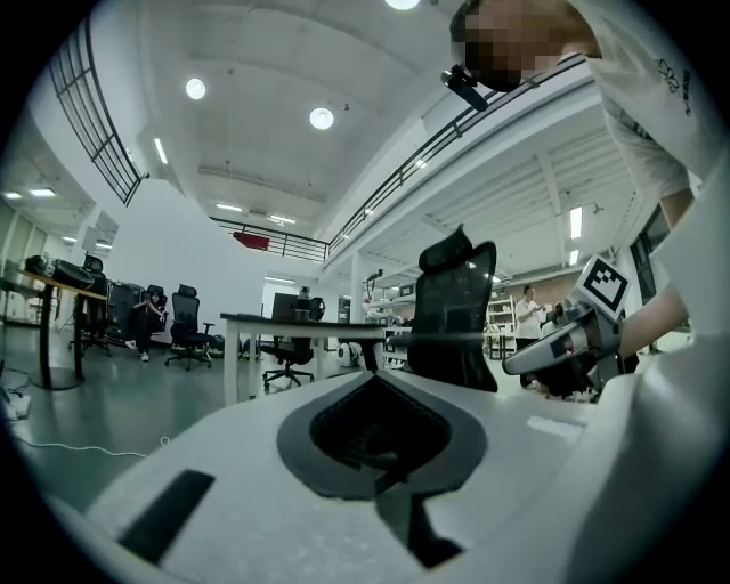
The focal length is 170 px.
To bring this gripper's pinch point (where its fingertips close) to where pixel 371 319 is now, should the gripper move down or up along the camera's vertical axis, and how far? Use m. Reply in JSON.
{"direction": "down", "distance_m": 0.474}

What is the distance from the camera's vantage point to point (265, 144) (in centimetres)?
379.9

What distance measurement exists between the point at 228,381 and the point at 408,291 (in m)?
2.15

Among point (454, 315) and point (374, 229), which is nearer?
point (454, 315)

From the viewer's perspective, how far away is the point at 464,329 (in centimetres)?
58.3

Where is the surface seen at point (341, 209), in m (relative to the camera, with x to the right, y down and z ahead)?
(-0.963, -2.756, 5.599)

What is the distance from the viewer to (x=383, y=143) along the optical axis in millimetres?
3423

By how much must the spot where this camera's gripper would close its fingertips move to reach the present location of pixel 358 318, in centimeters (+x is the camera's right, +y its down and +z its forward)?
(-21.1, 49.3, 306.5)

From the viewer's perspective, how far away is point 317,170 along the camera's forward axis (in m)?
5.01

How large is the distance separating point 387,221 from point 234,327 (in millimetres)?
2628

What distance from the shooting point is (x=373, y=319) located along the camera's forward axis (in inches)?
114.79

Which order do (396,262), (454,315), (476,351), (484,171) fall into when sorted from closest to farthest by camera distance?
(476,351) < (454,315) < (484,171) < (396,262)

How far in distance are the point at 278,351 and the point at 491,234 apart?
4.11 meters

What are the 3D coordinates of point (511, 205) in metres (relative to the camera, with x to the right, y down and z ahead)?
(2.251, -1.329, 2.138)

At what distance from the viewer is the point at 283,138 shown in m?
3.73

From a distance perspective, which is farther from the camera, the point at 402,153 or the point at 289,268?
the point at 289,268

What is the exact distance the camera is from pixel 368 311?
318.6 centimetres

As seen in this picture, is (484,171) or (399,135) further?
(399,135)

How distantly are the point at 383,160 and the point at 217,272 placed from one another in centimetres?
469.6

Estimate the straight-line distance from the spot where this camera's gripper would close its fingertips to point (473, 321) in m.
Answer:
0.57

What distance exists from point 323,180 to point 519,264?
704.9 cm

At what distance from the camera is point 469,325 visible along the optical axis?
0.56 metres

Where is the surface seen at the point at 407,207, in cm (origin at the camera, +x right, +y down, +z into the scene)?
(54.6, -118.5, 232.1)

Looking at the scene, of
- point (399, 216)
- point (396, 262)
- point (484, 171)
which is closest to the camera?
point (484, 171)

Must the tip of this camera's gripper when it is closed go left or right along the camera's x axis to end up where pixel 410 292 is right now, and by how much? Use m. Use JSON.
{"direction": "right", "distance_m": 0.541}

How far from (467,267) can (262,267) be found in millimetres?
3805

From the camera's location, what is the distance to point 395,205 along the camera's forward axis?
2.57 meters
